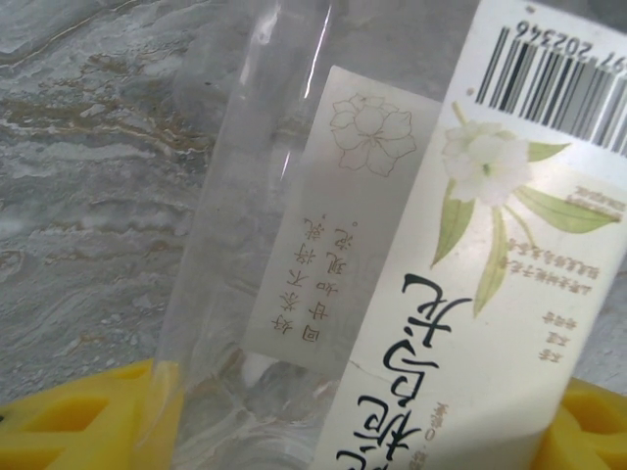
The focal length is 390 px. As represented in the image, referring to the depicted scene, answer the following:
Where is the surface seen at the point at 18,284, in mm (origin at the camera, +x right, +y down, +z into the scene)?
(-170, 28, 215)

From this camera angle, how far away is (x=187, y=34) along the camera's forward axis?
294 millimetres

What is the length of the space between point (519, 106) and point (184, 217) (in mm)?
216

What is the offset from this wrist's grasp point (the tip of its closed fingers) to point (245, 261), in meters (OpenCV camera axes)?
(-0.046, -0.019, 0.145)

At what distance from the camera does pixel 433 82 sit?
293mm

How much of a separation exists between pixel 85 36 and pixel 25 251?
171mm

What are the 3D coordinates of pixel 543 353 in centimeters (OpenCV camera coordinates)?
(3.3, 1.7, 5.6)

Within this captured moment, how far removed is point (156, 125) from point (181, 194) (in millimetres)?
57

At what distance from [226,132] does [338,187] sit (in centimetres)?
18.1

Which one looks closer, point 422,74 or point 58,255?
point 58,255

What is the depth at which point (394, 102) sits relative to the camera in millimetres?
105

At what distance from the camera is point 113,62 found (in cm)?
27.9

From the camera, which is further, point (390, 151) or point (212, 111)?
point (212, 111)

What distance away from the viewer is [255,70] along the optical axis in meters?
0.28

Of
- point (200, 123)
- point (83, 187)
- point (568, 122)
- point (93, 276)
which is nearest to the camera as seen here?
point (568, 122)

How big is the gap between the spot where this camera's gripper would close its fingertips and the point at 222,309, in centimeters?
14.6

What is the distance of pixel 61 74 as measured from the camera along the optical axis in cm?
27.1

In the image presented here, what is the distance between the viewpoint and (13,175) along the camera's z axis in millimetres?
240

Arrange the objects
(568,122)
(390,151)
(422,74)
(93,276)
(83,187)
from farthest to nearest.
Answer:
(422,74) > (83,187) > (93,276) > (390,151) > (568,122)

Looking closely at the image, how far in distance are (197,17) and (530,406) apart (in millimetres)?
340

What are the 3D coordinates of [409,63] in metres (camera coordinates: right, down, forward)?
(0.071, -0.135, 0.298)

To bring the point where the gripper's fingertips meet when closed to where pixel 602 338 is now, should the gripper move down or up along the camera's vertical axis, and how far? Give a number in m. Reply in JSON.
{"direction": "down", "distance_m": 0.027}

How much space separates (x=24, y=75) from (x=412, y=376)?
33.5 cm

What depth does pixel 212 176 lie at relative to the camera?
0.829 feet

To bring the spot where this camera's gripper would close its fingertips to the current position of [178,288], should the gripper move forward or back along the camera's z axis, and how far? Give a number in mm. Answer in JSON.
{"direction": "forward", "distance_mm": 129}

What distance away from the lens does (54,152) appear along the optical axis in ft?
0.81

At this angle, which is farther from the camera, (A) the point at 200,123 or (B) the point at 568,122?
(A) the point at 200,123
